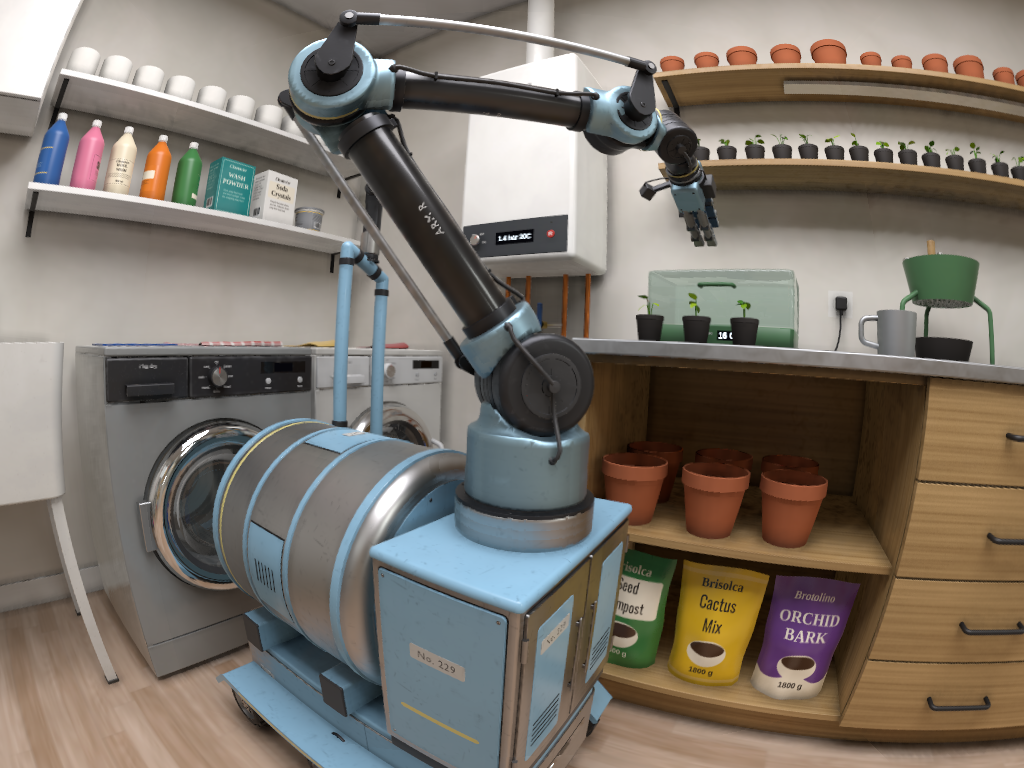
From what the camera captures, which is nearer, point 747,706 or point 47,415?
point 47,415

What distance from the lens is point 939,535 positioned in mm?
591

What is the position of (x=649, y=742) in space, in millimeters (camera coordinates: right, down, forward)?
(313, 816, 833)

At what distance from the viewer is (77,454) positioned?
108.5cm

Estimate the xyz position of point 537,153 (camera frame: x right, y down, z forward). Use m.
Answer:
(0.076, -0.688, 1.302)

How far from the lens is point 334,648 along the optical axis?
2.005 feet

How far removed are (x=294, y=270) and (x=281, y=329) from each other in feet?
0.856

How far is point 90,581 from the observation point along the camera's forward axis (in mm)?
1077

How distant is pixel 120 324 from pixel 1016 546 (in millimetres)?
2447

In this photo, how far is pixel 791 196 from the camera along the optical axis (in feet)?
3.910

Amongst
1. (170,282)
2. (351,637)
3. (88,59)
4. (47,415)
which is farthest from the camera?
(170,282)

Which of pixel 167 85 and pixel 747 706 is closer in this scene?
pixel 747 706

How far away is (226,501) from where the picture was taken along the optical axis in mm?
765

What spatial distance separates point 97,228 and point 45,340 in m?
0.405

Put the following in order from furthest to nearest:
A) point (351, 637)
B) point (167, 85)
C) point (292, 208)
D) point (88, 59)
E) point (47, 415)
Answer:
point (292, 208) → point (167, 85) → point (88, 59) → point (47, 415) → point (351, 637)

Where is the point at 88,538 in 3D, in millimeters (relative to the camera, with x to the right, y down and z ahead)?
(-1445, 527, 1100)

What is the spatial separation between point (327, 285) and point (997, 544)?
2.404 metres

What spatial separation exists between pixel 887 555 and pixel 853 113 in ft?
4.217

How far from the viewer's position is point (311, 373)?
1317 millimetres

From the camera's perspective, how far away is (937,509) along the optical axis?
1.958 ft

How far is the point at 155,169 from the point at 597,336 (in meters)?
1.557

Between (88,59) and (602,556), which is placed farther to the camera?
(88,59)

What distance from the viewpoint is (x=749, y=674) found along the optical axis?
0.898 m
